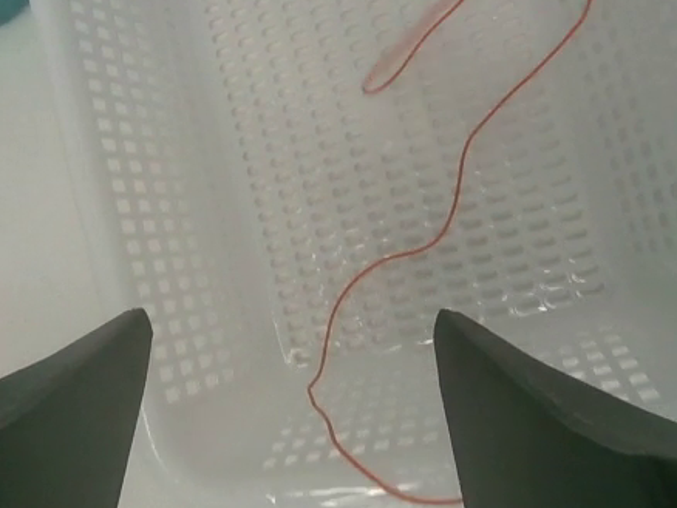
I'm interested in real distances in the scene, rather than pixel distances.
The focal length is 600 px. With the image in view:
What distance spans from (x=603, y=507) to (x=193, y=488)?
0.22 m

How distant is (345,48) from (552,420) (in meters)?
0.30

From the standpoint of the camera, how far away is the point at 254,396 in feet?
1.04

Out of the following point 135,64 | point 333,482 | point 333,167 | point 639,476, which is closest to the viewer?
point 639,476

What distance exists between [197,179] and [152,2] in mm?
106

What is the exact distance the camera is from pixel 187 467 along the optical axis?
0.26 metres

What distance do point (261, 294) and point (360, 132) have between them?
0.11 meters

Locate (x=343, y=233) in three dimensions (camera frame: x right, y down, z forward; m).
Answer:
(0.003, -0.011, 0.344)

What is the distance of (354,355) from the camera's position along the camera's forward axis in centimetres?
34.0

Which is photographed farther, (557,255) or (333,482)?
(557,255)

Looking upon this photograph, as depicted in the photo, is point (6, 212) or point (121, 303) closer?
point (121, 303)

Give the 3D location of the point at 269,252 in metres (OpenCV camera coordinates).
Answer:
(-0.040, -0.001, 0.353)

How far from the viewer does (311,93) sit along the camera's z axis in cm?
35.3

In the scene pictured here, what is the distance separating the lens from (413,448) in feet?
0.81

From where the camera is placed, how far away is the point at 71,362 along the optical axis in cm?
10.7

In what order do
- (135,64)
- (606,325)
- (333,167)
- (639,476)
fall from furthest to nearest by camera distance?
(333,167)
(135,64)
(606,325)
(639,476)

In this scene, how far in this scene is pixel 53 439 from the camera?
90 mm

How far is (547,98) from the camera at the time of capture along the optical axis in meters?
0.32

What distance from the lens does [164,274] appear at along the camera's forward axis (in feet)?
0.96

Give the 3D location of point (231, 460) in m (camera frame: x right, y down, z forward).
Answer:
(-0.048, 0.094, 0.269)

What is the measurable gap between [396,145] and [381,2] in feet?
0.27

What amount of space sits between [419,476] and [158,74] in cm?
24.5
